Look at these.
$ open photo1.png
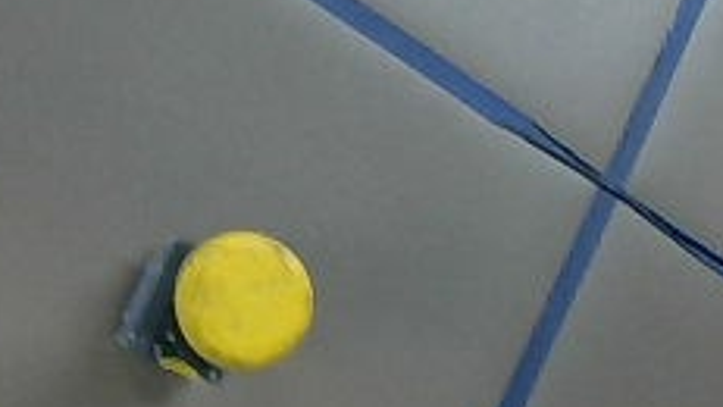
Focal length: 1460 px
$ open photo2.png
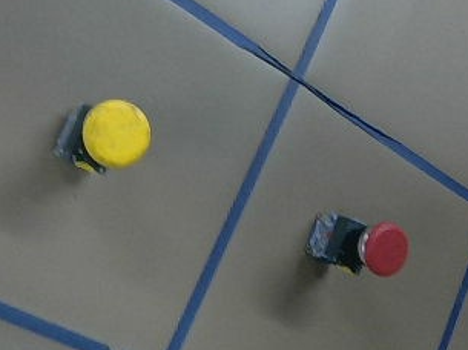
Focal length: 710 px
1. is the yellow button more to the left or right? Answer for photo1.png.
Left.
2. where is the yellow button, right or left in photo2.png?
Left.
